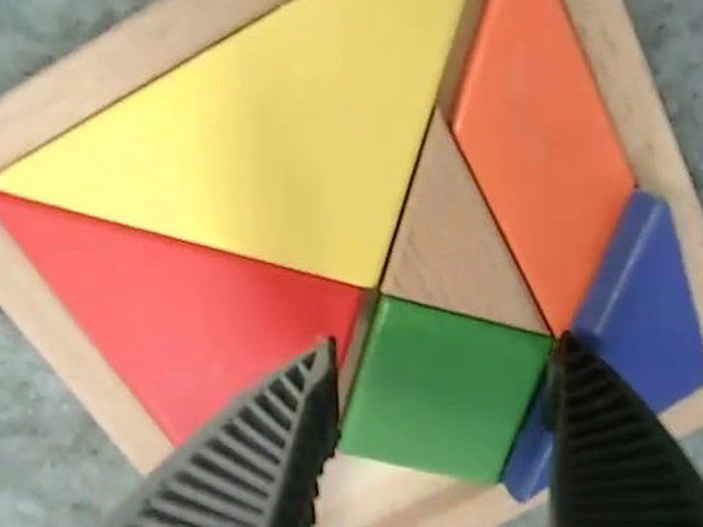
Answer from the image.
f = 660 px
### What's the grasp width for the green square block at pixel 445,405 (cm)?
The breadth of the green square block at pixel 445,405 is about 3.2 cm.

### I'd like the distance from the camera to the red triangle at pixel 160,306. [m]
The depth of the red triangle at pixel 160,306 is 0.118 m.

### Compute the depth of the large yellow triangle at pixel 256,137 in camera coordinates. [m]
Along the camera's viewing axis, the large yellow triangle at pixel 256,137 is 0.108 m out.

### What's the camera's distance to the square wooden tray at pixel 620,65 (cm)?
Along the camera's viewing axis, the square wooden tray at pixel 620,65 is 10.5 cm out.

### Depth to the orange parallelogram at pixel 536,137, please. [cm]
Along the camera's viewing axis, the orange parallelogram at pixel 536,137 is 10.9 cm out.

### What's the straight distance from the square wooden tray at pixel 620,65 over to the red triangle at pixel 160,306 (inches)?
The distance from the square wooden tray at pixel 620,65 to the red triangle at pixel 160,306 is 3.4 in.

